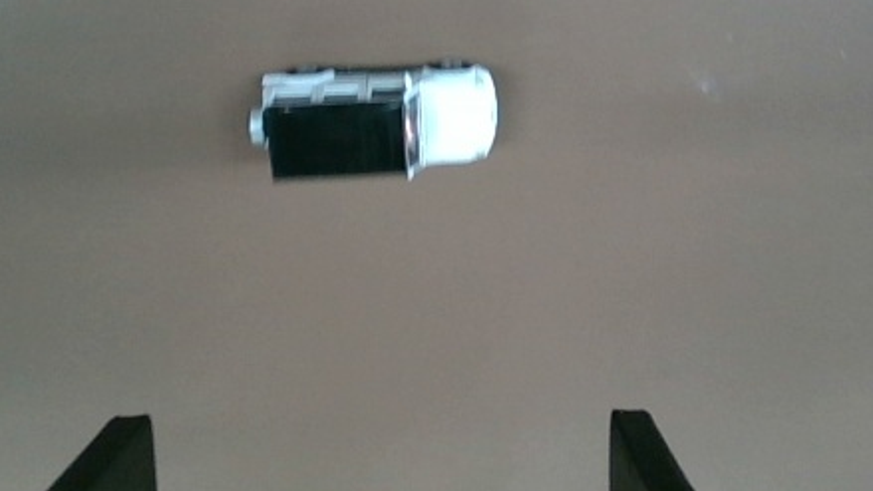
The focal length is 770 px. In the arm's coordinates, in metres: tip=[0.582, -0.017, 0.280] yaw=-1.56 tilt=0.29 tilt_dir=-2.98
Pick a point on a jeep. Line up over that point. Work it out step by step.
Jeep: at (374, 122)
Spot straight below the gripper: (392, 59)
Offset right in the image ≈ -0.010 m
Offset up in the image ≈ -0.020 m
Image right, in the arm's axes = (cos(yaw), sin(yaw)) = (cos(-1.56), sin(-1.56)) = (0.011, -1.000)
Image up, in the arm's axes = (-sin(yaw), cos(yaw)) = (1.000, 0.011)
Move = offset right × image right + offset up × image up = -0.010 × (0.011, -1.000) + (-0.020) × (1.000, 0.011) = (-0.020, 0.010) m
Goal = tip + move = (0.582, -0.017) + (-0.020, 0.010) = (0.562, -0.007) m
Length of the move = √((-0.020)² + 0.010²) = 0.022 m
Lined up before the move (within 0.02 m)? 0.022 ≥ 0.02, so no
